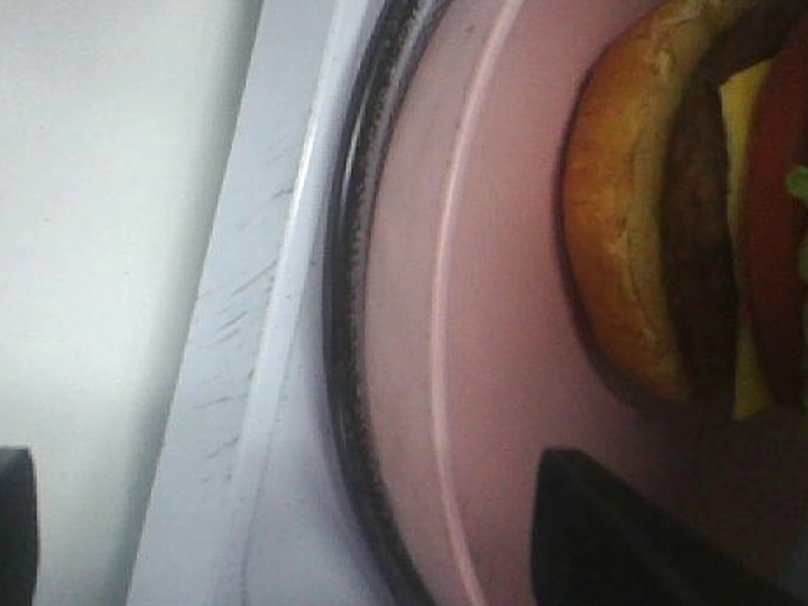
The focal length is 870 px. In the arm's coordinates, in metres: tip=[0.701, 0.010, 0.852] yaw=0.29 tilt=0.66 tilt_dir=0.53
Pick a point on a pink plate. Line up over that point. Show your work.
Pink plate: at (483, 371)
Where the gripper would land: (17, 342)
Offset right in the image ≈ 0.093 m
Offset up in the image ≈ -0.010 m
Image right, in the arm's axes = (cos(yaw), sin(yaw)) = (cos(0.29), sin(0.29)) = (0.958, 0.286)
Image up, in the arm's axes = (-sin(yaw), cos(yaw)) = (-0.286, 0.958)
Move = offset right · image right + offset up · image up = 0.093 · (0.958, 0.286) + (-0.010) · (-0.286, 0.958) = (0.092, 0.017) m
New position = tip + move = (0.701, 0.010) + (0.092, 0.017) = (0.793, 0.027) m
Length of the move = √(0.092² + 0.017²) = 0.094 m
Lined up already (within 0.02 m)? 0.094 ≥ 0.02, so no
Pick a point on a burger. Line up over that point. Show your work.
Burger: at (708, 157)
Where the gripper would land: (17, 342)
Offset right in the image ≈ 0.119 m
Offset up in the image ≈ 0.043 m
Image right, in the arm's axes = (cos(yaw), sin(yaw)) = (cos(0.29), sin(0.29)) = (0.958, 0.286)
Image up, in the arm's axes = (-sin(yaw), cos(yaw)) = (-0.286, 0.958)
Move = offset right · image right + offset up · image up = 0.119 · (0.958, 0.286) + 0.043 · (-0.286, 0.958) = (0.102, 0.075) m
New position = tip + move = (0.701, 0.010) + (0.102, 0.075) = (0.803, 0.085) m
Length of the move = √(0.102² + 0.075²) = 0.127 m
Lined up already (within 0.02 m)? 0.127 ≥ 0.02, so no
